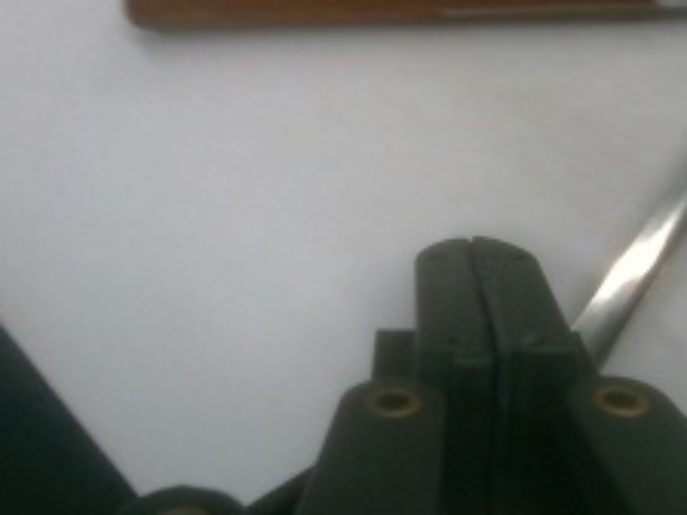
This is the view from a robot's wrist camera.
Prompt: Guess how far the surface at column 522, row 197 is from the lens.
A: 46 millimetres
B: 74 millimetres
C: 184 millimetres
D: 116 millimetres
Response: D: 116 millimetres

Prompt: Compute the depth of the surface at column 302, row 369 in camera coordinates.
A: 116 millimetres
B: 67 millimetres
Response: A: 116 millimetres

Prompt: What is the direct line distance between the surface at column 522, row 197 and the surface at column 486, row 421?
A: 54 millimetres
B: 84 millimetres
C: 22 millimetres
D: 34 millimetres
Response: A: 54 millimetres

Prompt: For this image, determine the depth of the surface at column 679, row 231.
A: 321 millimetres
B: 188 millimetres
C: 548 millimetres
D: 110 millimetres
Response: D: 110 millimetres

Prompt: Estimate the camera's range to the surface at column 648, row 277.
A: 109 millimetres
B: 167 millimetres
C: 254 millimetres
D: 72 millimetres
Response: A: 109 millimetres

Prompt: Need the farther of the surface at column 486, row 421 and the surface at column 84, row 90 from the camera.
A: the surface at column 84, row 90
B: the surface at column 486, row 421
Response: A: the surface at column 84, row 90

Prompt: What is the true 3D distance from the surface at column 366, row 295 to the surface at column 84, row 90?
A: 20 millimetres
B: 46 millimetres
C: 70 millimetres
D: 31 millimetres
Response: C: 70 millimetres

